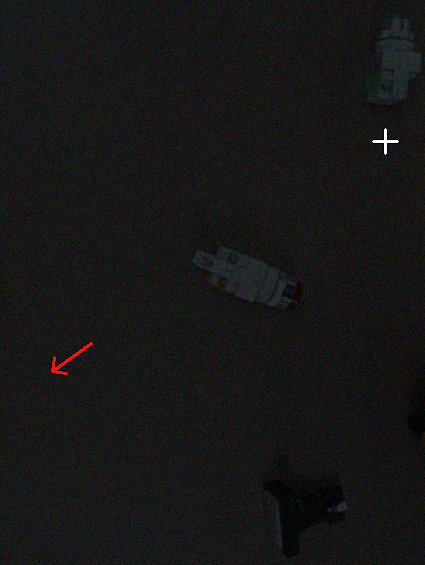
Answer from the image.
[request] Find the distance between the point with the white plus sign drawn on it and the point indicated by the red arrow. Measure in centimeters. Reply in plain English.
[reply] It comes to 31.0cm.
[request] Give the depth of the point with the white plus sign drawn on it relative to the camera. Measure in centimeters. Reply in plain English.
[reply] I'd estimate 57.1cm.
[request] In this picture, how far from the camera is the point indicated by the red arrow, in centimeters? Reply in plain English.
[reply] Estimated at 55.7cm.
